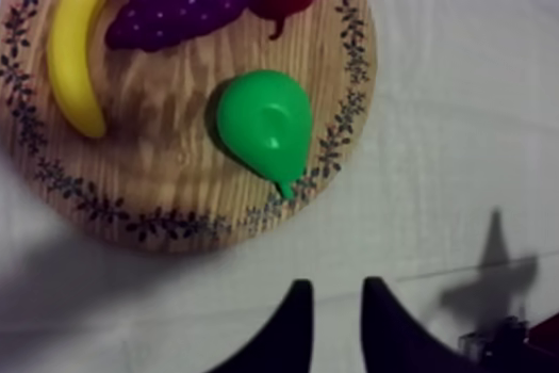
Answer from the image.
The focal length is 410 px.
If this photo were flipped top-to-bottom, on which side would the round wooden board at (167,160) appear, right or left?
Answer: left
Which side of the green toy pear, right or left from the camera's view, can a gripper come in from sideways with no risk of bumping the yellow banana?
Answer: right
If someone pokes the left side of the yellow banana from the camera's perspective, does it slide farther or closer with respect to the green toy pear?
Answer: closer
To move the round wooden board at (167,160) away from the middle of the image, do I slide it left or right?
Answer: left
